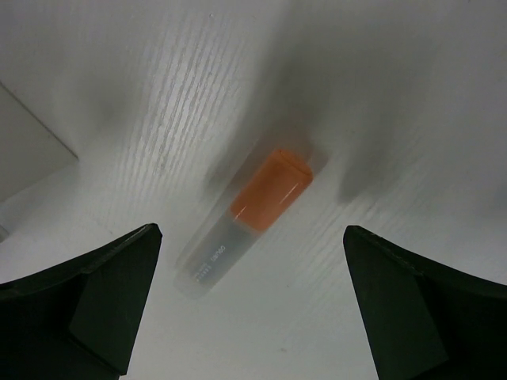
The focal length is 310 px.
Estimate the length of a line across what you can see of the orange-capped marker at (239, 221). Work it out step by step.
True size: about 2.1 cm
Endpoints: (227, 211), (256, 237)
Apparent size = sqrt((256 - 227)^2 + (237 - 211)^2) = 39 px
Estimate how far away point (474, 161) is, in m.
0.137
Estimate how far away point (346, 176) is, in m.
0.152
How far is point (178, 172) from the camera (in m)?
0.170
